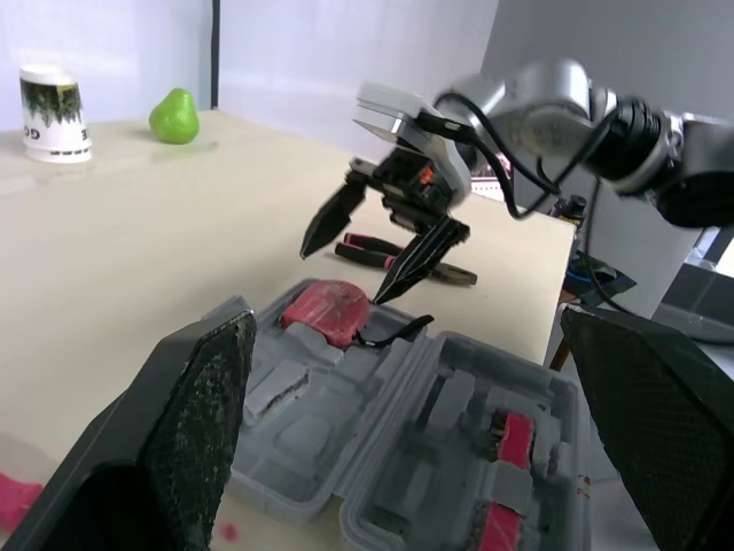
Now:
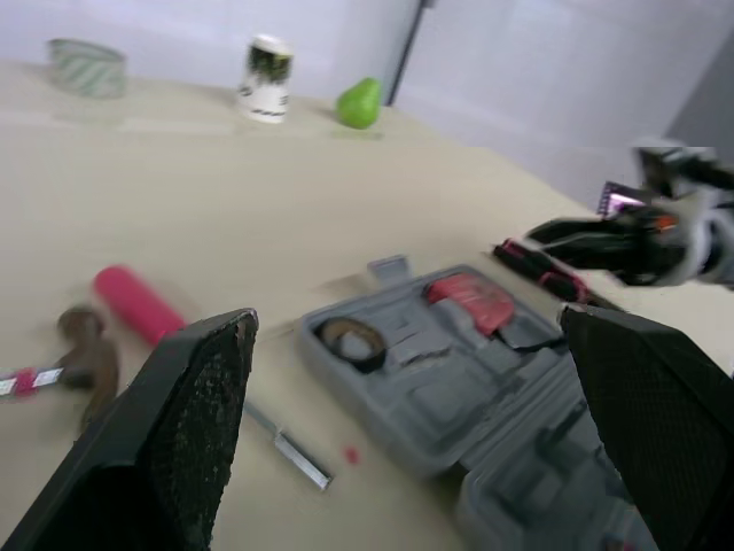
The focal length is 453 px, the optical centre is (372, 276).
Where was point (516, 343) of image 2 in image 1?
[374, 340]
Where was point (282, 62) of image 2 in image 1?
[66, 94]
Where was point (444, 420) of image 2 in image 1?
[314, 453]
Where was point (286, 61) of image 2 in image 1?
[70, 92]
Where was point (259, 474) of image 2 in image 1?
out of view
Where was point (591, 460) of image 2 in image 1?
[456, 432]
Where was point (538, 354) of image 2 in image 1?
[392, 347]
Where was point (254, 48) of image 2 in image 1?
[26, 83]
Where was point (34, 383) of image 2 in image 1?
out of view
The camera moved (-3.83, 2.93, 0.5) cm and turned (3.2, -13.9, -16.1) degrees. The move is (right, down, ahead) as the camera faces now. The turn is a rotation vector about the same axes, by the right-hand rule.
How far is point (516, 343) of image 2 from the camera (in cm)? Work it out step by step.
Same point in image 1: (374, 340)
Lens distortion: small
Corrected for the turn = (374, 340) rotated by (-3.2, 13.9, 16.1) degrees = (463, 382)
Disparity in x = 463 - 516 = -53 px
Pixels from centre = 463 - 372 = 91 px
Depth = (focal length * move right - pixels from centre * move ahead) / disparity = (453 * (-3.83) - 91 * 0.5) / (-53) = (-1734.99 - 45.5) / (-53) = -1780.49 / (-53) = 33.6 cm
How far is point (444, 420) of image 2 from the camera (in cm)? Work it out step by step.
Same point in image 1: (314, 453)
Lens distortion: small
Corrected for the turn = (314, 453) rotated by (-3.2, 13.9, 16.1) degrees = (372, 472)
Disparity in x = 372 - 444 = -72 px
Pixels from centre = 372 - 372 = 0 px
Depth = (focal length * move right - pixels from centre * move ahead) / disparity = (453 * (-3.83) - 0 * 0.5) / (-72) = (-1734.99 - 0) / (-72) = -1734.99 / (-72) = 24.1 cm
